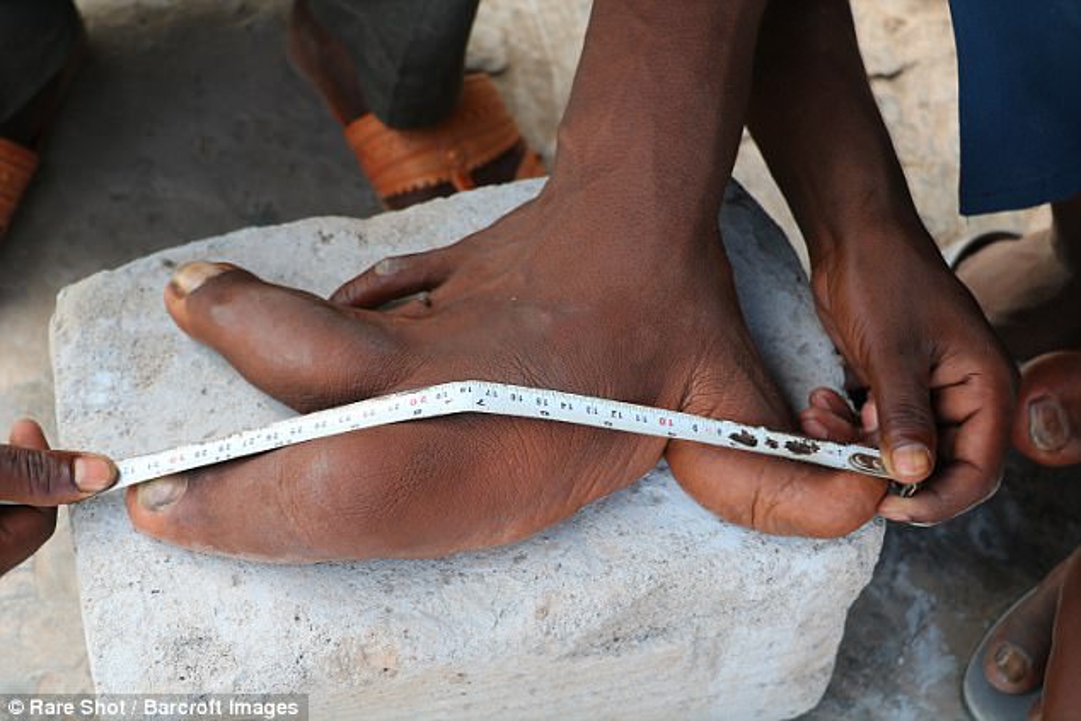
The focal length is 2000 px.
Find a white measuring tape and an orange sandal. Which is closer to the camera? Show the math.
White measuring tape: at (500, 408), depth ~ 76.9 cm
Orange sandal: at (440, 145), depth ~ 109.8 cm
Compare the depths: 76.9 < 109.8
Closer to the camera: white measuring tape
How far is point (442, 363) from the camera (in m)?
0.787
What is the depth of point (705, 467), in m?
0.797
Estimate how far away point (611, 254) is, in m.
0.812
